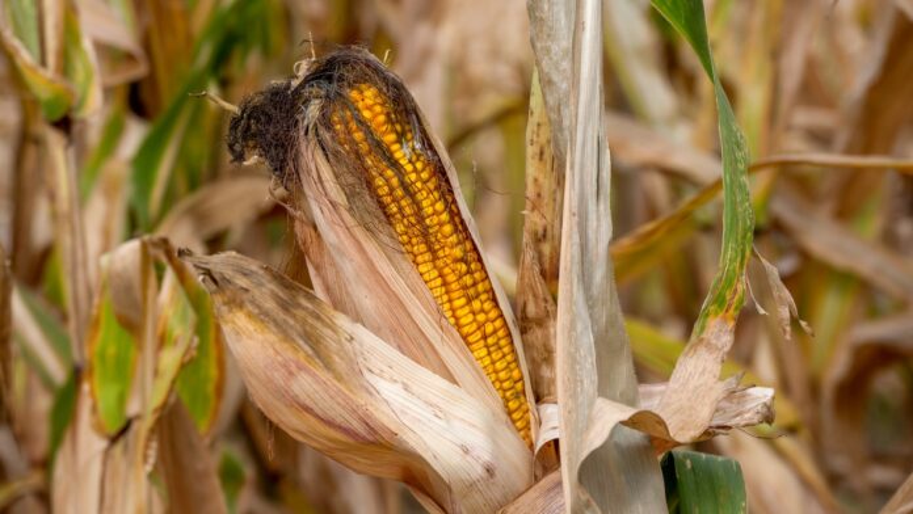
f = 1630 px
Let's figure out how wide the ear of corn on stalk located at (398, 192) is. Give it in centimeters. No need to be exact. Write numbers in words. Four centimetres
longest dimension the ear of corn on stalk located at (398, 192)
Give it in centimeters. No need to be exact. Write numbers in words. Seventeen centimetres
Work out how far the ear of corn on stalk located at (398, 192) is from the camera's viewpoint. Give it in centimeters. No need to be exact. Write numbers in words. Sixty-six centimetres
